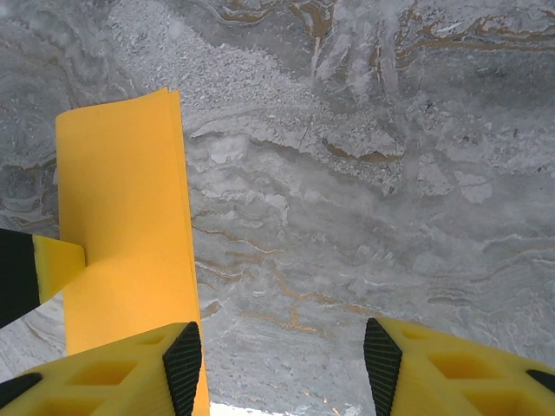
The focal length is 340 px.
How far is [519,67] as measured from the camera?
14.5cm

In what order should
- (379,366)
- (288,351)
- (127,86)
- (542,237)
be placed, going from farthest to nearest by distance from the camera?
1. (127,86)
2. (288,351)
3. (542,237)
4. (379,366)

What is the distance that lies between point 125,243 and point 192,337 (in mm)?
145

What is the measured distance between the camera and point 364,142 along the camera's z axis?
0.166 meters

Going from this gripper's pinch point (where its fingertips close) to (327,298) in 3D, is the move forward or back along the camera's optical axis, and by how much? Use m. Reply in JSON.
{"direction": "forward", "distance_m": 0.071}

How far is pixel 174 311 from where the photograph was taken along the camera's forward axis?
0.636 ft

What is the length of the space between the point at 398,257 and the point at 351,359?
5.2 cm

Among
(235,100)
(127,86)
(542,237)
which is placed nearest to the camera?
(542,237)

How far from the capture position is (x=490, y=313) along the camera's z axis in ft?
0.458

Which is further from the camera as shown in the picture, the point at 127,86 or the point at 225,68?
the point at 127,86

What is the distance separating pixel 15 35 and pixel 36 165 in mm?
119

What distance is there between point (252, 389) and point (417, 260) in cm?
10.5

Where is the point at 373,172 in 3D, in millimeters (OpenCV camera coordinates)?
(45, -17, 163)

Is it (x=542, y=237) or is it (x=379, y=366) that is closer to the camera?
(x=379, y=366)

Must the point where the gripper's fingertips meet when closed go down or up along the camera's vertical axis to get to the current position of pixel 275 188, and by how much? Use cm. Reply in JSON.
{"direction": "up", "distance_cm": 4.6}

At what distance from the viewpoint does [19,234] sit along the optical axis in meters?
0.166

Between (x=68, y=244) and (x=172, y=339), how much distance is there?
15.2 centimetres

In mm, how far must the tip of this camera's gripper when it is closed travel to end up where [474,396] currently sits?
49

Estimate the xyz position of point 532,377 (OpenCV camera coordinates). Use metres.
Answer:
(0.045, 0.030, 0.060)

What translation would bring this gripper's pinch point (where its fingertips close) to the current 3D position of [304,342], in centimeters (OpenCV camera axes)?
(1.2, 3.0, 7.2)

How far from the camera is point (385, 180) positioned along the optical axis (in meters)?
0.160

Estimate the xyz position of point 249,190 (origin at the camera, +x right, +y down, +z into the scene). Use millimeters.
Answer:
(-16, -10, 186)

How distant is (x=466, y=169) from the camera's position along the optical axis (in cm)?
14.9

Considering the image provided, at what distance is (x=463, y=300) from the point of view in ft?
0.470

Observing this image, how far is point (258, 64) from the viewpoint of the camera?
7.55 inches

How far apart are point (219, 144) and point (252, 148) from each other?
0.071 feet

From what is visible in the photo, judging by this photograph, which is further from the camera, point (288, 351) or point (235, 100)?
point (235, 100)
